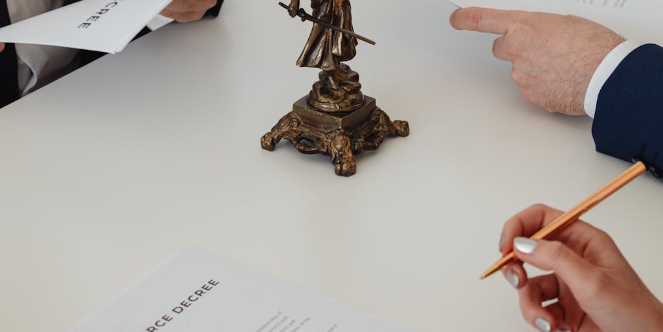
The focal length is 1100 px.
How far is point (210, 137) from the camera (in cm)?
101.6
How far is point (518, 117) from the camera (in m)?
1.059
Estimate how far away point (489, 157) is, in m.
0.987
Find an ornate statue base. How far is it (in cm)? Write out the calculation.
Position in the image: (335, 131)
Edge pixels: (265, 134), (409, 130)
Span in the image = √((409 − 265)² + (134 − 130)²) = 144 px
True span ≈ 12.9 cm
Depth = focal length × true span / span in the image = 1100 × 12.9 / 144 = 98.5 cm
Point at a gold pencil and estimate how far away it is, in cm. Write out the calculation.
Position in the image: (574, 213)
Edge pixels: (481, 277), (644, 165)
Span in the image = √((644 − 481)² + (277 − 165)²) = 198 px
True span ≈ 13.0 cm
Depth = focal length × true span / span in the image = 1100 × 13.0 / 198 = 72.2 cm
